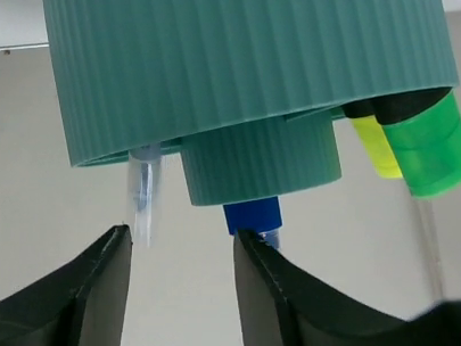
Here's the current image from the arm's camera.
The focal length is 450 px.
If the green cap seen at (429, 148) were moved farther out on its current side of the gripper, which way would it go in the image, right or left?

right

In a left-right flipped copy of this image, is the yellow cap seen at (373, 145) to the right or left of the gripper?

left

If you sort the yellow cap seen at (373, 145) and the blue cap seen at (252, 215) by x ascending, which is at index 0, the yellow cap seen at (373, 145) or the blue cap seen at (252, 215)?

the blue cap

